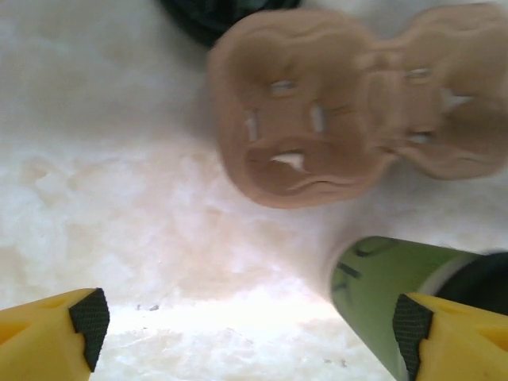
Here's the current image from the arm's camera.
[request] State whether the mint-green cup @ (379,269) appears left or right of the gripper.
[reply] Right.
[request] State whether the black lid @ (205,19) appears left or right of the gripper.
[reply] Left.
[request] Vertically, in the gripper's view, how far is the black lid @ (205,19) from the jaws' center line?
[reply] Up by 8.3 centimeters.
